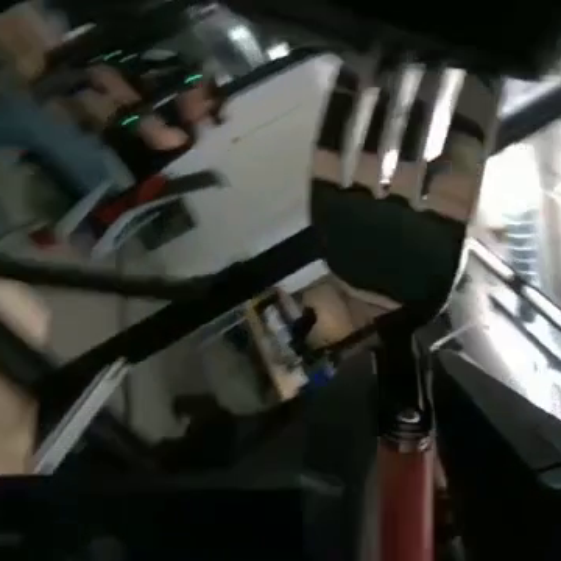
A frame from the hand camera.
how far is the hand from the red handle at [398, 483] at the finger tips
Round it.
2 cm
